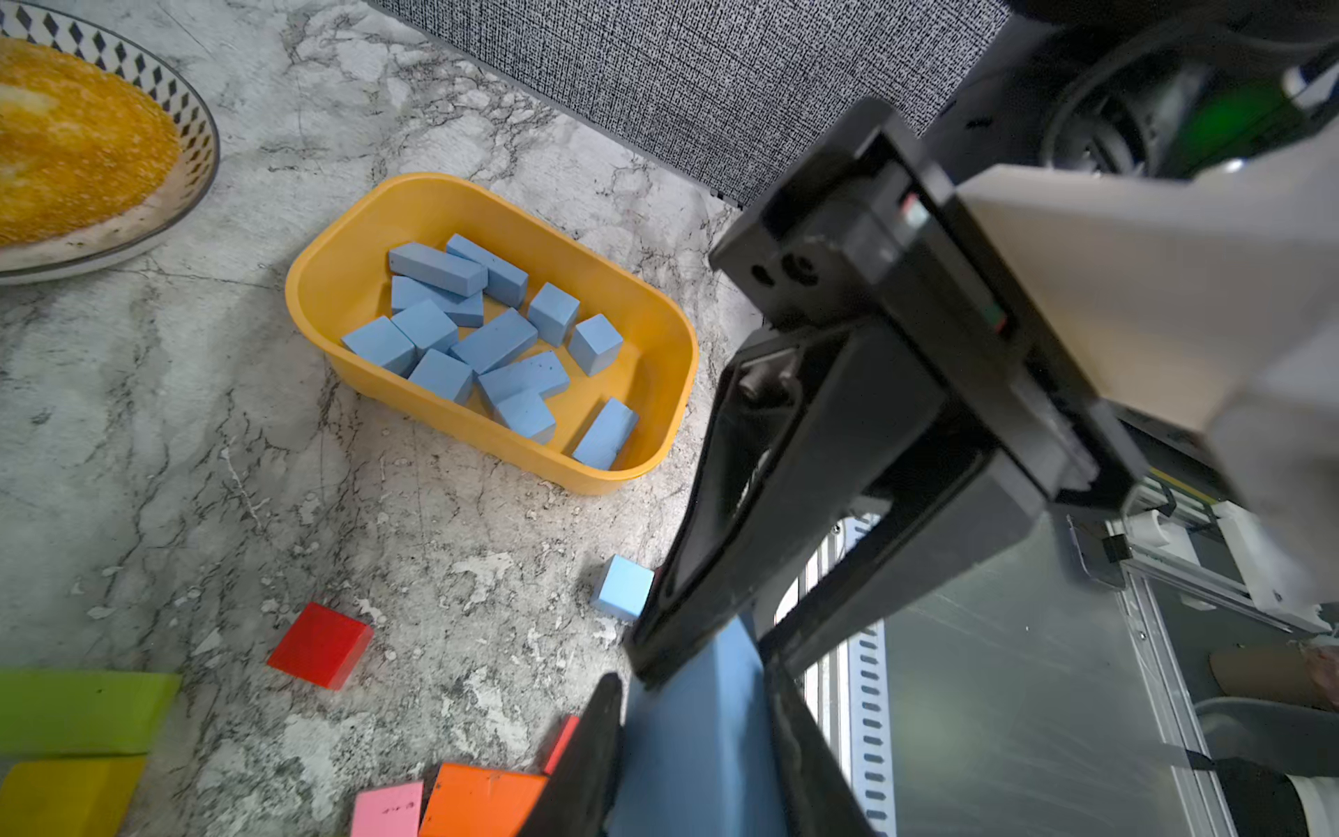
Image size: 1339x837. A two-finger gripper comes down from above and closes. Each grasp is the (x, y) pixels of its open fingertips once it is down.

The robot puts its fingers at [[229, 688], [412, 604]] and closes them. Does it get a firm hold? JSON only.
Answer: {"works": true}

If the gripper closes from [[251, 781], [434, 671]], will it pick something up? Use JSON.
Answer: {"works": false, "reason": "misses"}

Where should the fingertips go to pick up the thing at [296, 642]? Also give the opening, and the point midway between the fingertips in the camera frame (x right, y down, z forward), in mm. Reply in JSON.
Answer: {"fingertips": [[278, 626], [378, 669]], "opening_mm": 52, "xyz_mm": [-184, 108, 243]}

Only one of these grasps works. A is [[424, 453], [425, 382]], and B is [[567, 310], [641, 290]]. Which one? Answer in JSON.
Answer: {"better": "B", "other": "off_balance"}

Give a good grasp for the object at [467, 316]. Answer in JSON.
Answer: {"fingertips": [[432, 460], [465, 393]]}

